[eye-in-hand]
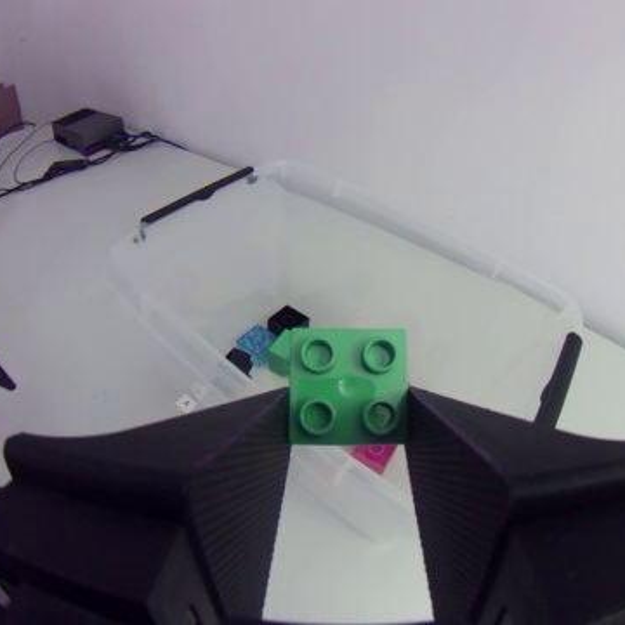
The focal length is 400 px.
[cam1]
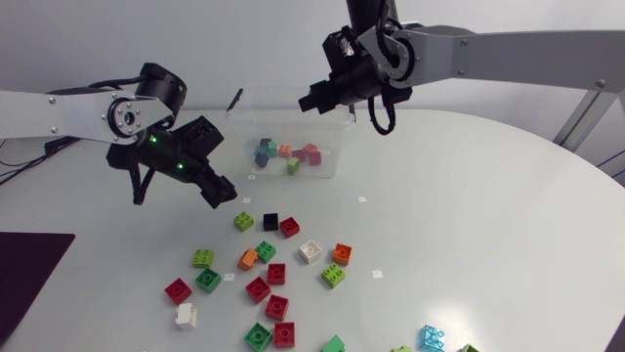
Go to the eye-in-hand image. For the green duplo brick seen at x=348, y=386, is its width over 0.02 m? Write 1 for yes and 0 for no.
1
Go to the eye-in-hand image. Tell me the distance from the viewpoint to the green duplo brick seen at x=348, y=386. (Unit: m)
That's 0.100 m.
